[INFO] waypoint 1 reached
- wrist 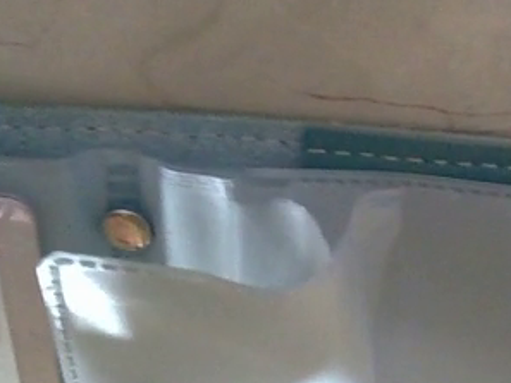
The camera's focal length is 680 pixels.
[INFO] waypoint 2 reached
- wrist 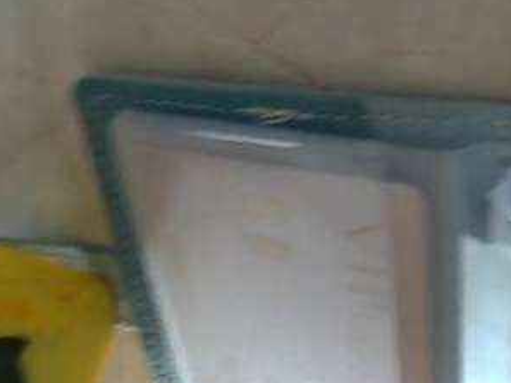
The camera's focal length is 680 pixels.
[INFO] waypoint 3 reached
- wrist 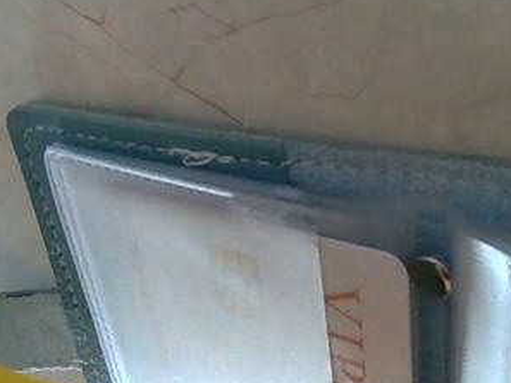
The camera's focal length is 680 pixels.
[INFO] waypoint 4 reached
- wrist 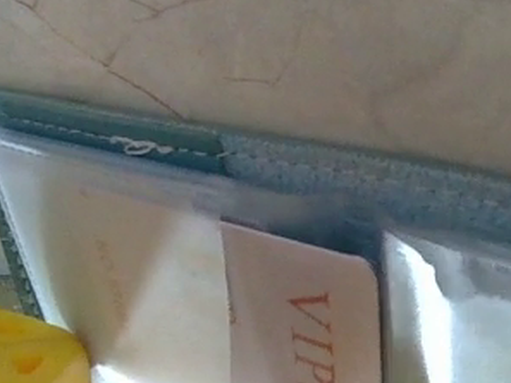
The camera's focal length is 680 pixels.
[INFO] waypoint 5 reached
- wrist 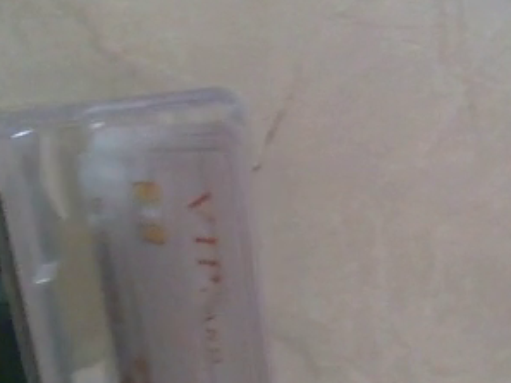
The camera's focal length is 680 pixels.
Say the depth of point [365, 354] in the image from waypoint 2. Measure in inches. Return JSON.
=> {"value_in": 4.2}
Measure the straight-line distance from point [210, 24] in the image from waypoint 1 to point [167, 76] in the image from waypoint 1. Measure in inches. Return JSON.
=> {"value_in": 0.3}
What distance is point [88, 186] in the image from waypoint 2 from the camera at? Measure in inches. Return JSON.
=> {"value_in": 5.8}
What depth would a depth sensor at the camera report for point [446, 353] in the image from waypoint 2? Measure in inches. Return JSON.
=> {"value_in": 3.9}
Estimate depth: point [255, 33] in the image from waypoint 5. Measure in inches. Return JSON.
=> {"value_in": 6.7}
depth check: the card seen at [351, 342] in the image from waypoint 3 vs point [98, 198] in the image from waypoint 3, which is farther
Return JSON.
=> {"value": "point [98, 198] in the image from waypoint 3"}
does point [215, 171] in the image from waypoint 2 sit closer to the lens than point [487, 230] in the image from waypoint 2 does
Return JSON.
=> {"value": false}
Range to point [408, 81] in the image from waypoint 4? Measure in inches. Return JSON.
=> {"value_in": 2.9}
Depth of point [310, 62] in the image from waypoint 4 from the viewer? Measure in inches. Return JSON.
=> {"value_in": 3.1}
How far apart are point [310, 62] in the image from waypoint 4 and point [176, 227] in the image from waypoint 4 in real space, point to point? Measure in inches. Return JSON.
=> {"value_in": 1.3}
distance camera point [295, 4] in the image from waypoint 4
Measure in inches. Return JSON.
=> {"value_in": 3.0}
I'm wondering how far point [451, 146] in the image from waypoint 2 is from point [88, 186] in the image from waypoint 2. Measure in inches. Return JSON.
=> {"value_in": 3.4}
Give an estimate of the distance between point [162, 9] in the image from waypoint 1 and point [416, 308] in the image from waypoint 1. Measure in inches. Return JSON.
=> {"value_in": 2.0}
